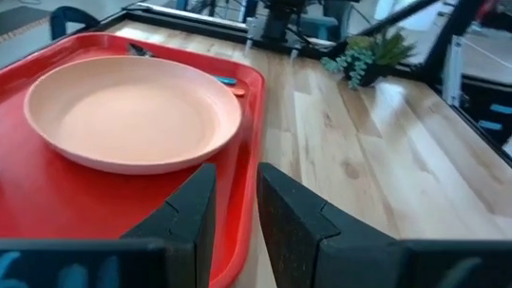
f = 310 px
Query: If you want to line up with the tray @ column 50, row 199, is it a left or a right move? Format: JSON
Result: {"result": "left"}
Query: Looking down the gripper's axis, how far ahead of the tips is the tray in centimetres? Format: JSON
Result: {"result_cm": 14.1}
